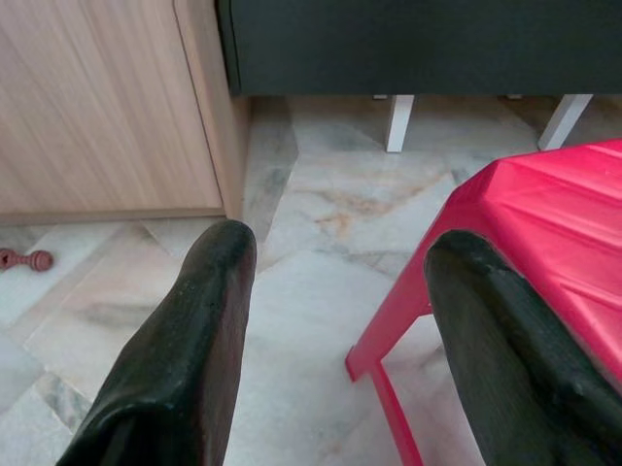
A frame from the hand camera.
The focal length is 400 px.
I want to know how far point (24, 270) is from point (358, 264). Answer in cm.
approximately 62.2 centimeters

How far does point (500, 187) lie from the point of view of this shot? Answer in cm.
approximately 27.0 centimeters

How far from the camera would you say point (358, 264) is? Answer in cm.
approximately 75.9 centimeters

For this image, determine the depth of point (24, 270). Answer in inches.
approximately 28.8 inches

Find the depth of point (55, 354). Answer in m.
approximately 0.639 meters

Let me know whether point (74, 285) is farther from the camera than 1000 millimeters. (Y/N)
N

